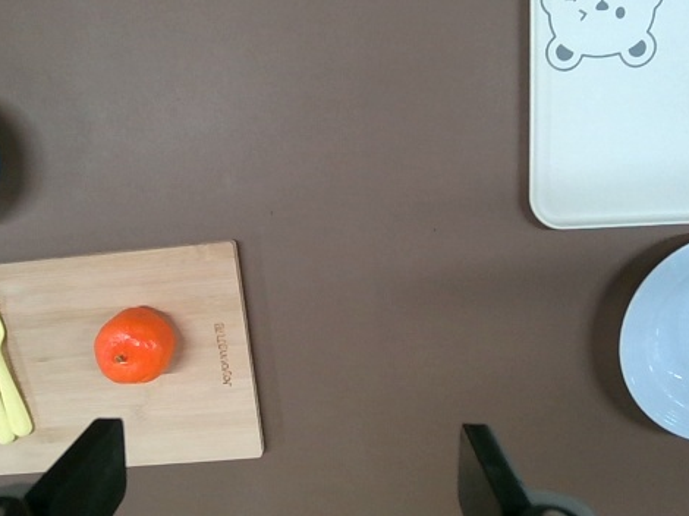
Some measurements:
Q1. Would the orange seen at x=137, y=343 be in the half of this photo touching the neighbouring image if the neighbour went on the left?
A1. yes

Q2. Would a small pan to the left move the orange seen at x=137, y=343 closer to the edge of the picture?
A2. no

